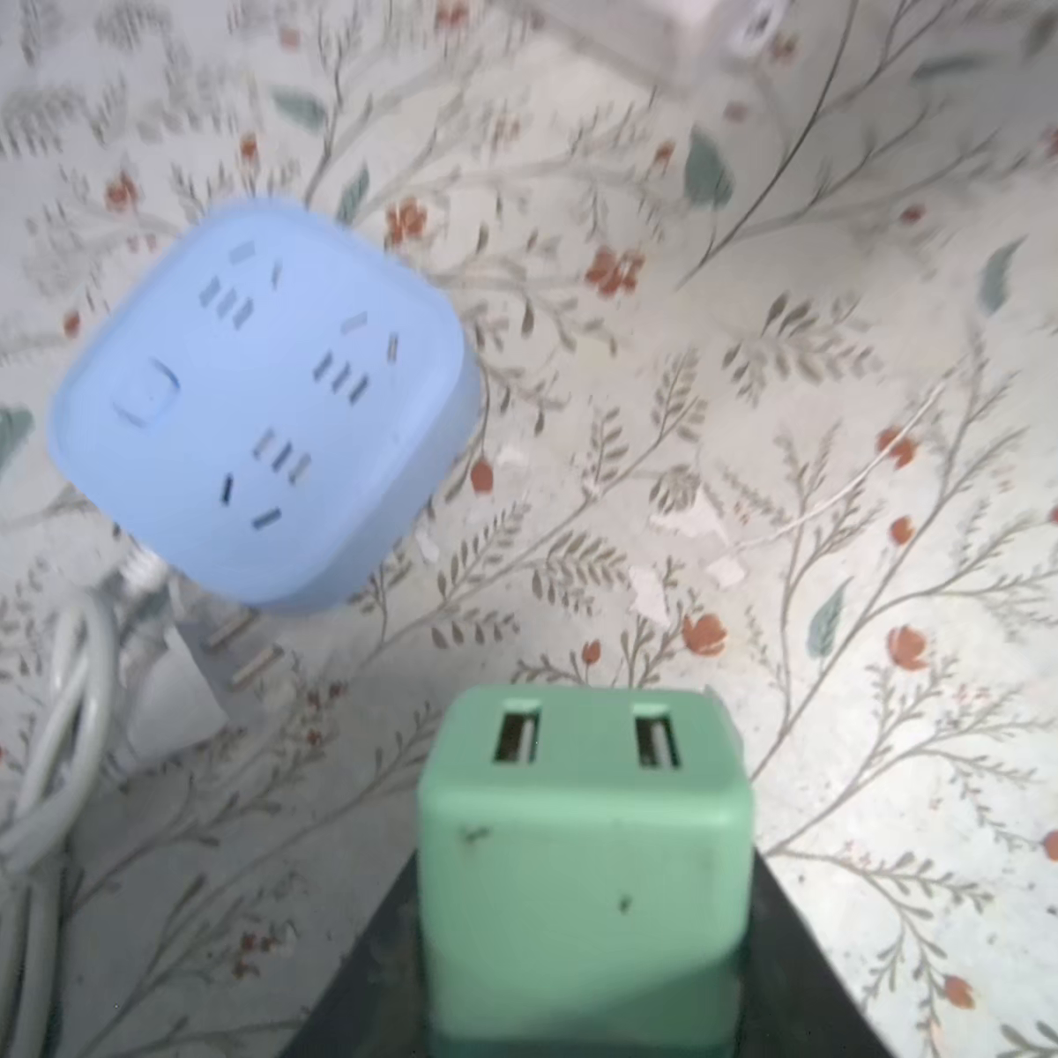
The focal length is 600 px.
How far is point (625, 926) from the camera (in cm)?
6.8
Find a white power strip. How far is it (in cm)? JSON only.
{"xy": [669, 38], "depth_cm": 19.9}
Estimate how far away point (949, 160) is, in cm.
20.8
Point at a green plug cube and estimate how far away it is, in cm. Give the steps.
Pixel: (587, 799)
Endpoints: (419, 872), (750, 872)
Size in the image = 750 - 419 = 331 px
True size ≈ 3.8 cm
Depth = focal length * true size / size in the image = 600 * 3.8 / 331 = 6.9 cm
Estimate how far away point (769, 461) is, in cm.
18.3
